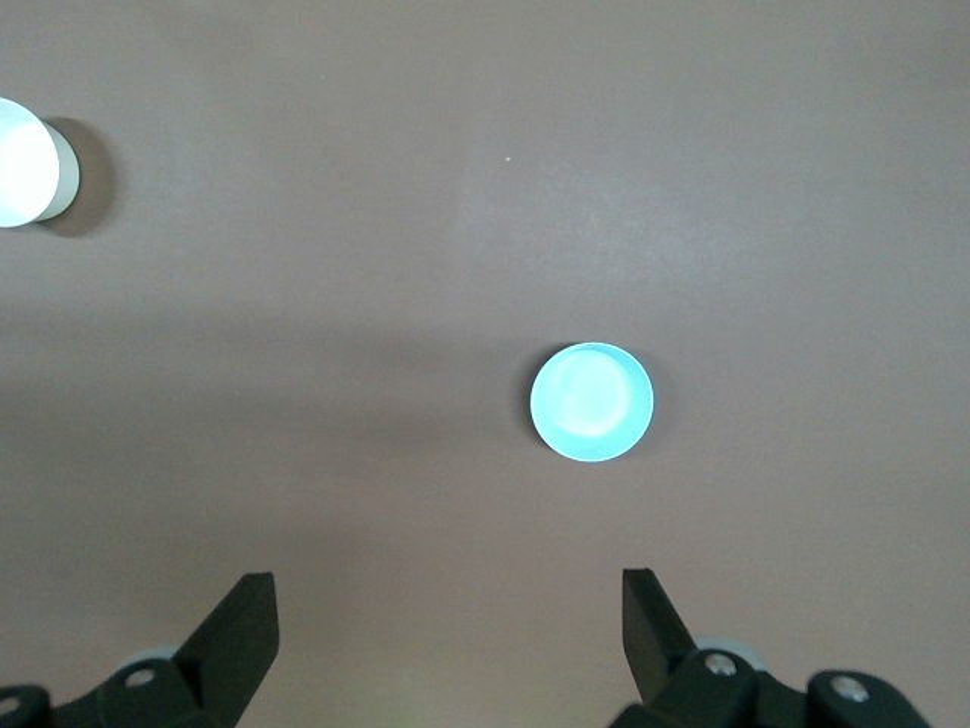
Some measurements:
The direction the white bowl @ (23, 163) must move sideways to be horizontally centred in the image is right.
If the robot picked up the white bowl @ (23, 163), it would carry it to the blue bowl @ (591, 404) by moving it to the right in the frame.
Vertical direction in the photo, the blue bowl @ (591, 404) to the white bowl @ (23, 163): up.
